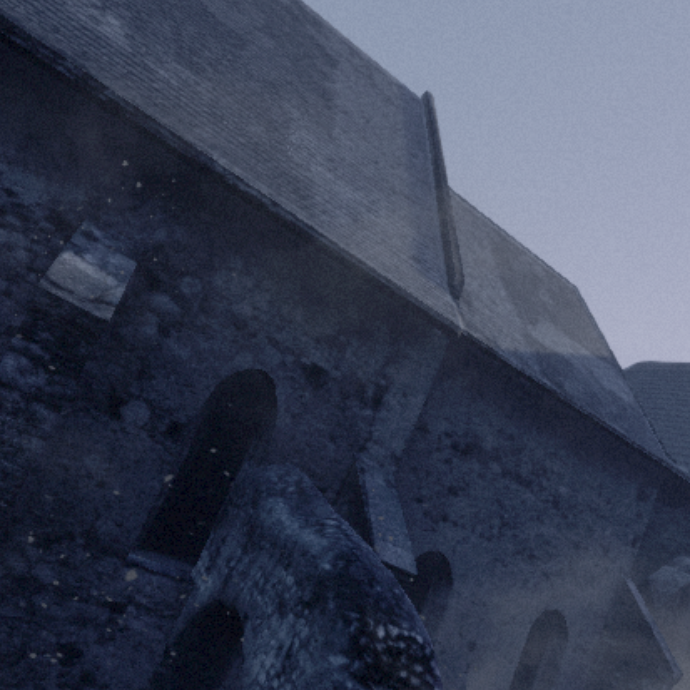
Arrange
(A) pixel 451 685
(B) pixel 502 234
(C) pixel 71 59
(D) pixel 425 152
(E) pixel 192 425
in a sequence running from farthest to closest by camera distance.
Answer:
(B) pixel 502 234
(D) pixel 425 152
(A) pixel 451 685
(E) pixel 192 425
(C) pixel 71 59

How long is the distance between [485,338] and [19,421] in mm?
6568

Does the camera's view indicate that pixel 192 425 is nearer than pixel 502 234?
Yes

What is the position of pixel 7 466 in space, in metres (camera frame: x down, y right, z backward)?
(1.07, -2.96, -4.32)

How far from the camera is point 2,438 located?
14.2 ft

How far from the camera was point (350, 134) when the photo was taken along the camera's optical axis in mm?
9375

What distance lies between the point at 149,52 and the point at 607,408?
375 inches

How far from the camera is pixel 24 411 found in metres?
4.43

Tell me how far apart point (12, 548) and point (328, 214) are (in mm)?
5502

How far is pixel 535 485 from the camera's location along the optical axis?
932 cm

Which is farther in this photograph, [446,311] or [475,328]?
[475,328]

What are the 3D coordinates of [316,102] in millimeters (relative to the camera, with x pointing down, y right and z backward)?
(-4040, -523, -9240)

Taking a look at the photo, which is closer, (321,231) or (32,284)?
(32,284)

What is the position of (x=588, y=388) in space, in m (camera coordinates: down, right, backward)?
(0.84, 4.48, -10.52)

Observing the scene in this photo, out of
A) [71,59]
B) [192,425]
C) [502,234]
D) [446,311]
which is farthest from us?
[502,234]

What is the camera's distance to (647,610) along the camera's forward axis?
404 inches

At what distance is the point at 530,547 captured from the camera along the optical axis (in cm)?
925

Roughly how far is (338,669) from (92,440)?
12.6ft

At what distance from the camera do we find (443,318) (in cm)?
752

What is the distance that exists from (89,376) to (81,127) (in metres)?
2.73

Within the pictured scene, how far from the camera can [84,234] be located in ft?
17.8

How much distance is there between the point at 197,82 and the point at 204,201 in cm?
189

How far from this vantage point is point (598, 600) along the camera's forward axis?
32.9 feet
